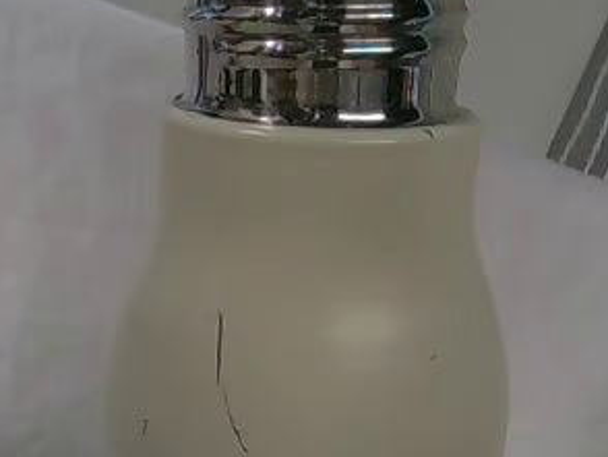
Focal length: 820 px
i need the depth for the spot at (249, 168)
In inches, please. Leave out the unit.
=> 4
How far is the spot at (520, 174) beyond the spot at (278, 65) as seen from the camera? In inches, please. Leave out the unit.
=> 15
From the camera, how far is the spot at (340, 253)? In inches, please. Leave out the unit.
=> 4
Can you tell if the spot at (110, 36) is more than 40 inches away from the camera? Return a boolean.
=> false
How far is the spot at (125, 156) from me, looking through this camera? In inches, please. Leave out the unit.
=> 21
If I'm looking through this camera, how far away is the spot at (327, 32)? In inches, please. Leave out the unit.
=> 4
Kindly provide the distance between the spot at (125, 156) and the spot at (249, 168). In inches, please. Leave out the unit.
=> 18
